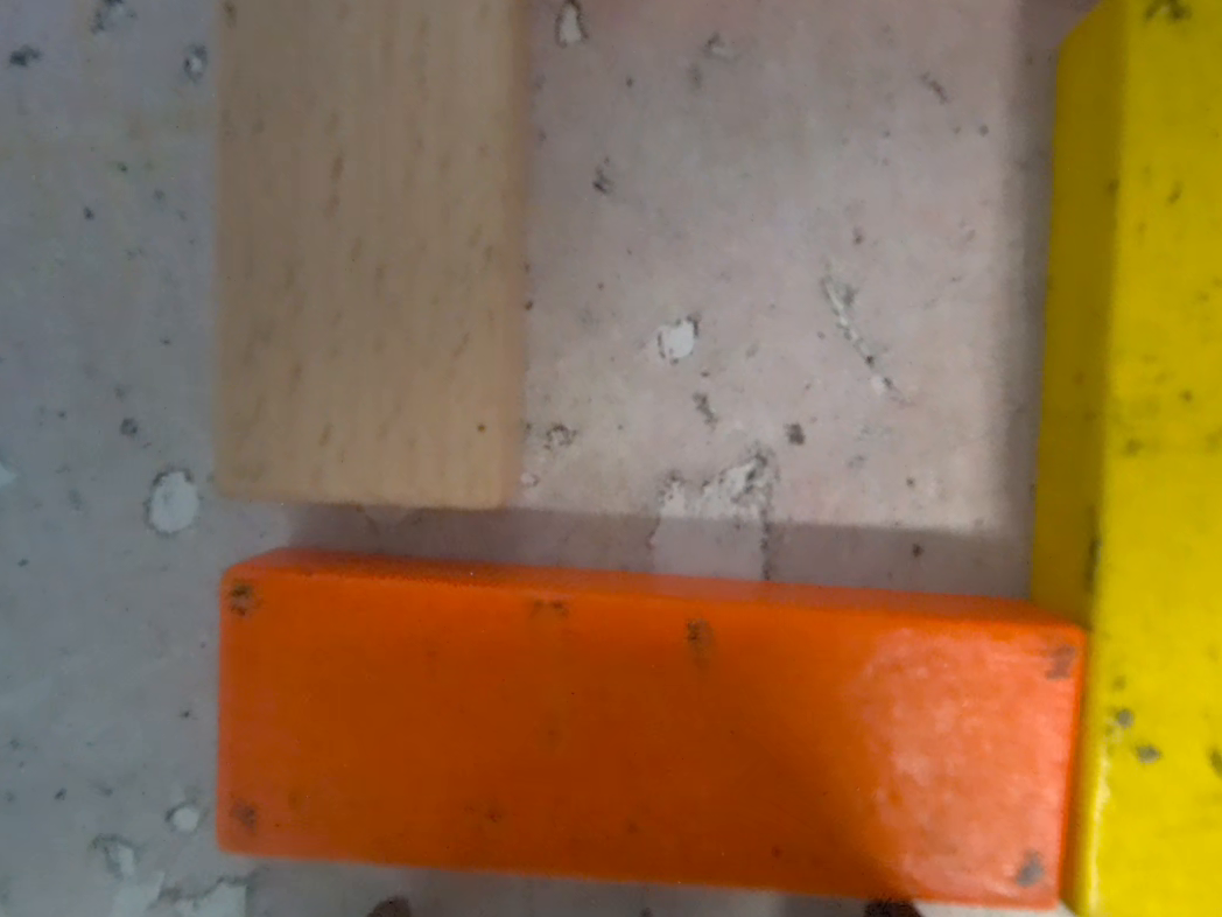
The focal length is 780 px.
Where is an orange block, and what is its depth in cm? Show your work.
Position in the image: (633, 716)
Opposite edges: (219, 699), (1075, 759)
Apparent size = √((1075 - 219)² + (759 - 699)²) = 858 px
Real size ≈ 8.8 cm
Depth = focal length × real size / apparent size = 780 × 8.8 / 858 = 8.0 cm
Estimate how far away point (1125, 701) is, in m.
0.080
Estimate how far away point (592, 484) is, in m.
0.091
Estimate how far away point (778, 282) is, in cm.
8.9
